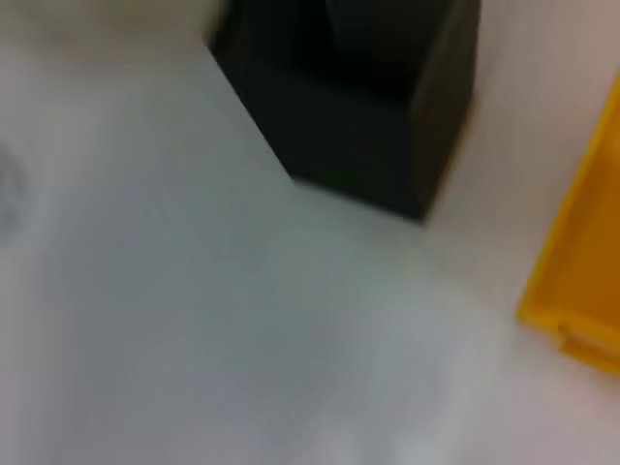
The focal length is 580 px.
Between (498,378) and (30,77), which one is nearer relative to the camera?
(498,378)

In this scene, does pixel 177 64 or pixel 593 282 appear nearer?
pixel 593 282

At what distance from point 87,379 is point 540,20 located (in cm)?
26.7

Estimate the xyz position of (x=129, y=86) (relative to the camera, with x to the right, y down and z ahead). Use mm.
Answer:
(-96, -76, 304)

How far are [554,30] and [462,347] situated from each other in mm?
149

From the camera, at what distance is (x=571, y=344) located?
236 millimetres

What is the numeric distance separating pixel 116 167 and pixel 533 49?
207 mm

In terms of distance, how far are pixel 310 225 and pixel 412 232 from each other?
0.153 ft

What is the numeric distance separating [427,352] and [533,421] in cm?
4.8

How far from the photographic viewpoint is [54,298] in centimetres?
28.9

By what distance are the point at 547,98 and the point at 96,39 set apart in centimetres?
23.0

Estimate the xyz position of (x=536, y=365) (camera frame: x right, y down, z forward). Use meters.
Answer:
(0.089, 0.054, 0.240)

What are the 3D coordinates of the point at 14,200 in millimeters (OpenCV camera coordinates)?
(-155, -17, 304)

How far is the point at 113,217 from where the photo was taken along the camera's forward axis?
291mm

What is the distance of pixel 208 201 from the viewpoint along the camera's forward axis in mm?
283

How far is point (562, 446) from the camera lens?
0.232 metres

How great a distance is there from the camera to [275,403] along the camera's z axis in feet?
0.843

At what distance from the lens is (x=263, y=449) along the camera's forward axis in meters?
0.253

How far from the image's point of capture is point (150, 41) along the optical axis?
30.9 cm

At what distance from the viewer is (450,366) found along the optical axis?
0.809 ft
